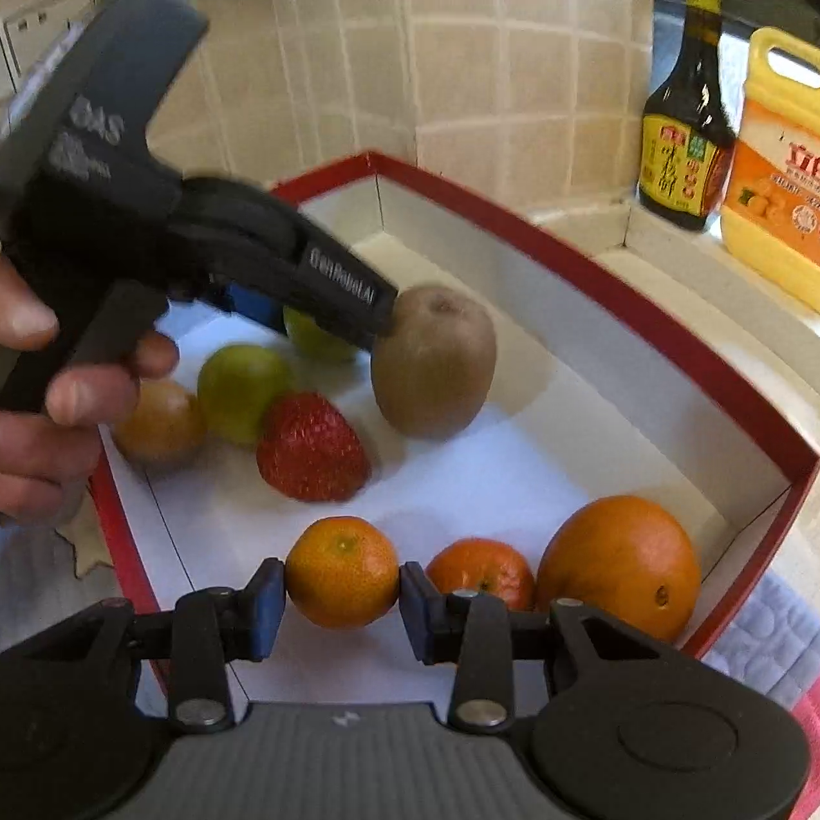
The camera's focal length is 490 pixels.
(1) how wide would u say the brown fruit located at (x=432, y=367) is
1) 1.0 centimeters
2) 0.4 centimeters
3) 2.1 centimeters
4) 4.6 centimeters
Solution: 4
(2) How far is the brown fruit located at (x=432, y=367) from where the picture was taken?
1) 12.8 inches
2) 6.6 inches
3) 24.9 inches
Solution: 2
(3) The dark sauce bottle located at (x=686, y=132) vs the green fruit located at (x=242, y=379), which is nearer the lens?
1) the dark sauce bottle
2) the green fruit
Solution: 2
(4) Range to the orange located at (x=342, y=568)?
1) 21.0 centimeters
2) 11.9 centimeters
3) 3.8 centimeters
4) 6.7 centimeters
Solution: 2
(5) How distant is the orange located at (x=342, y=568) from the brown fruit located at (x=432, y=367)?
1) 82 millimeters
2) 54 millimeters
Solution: 1
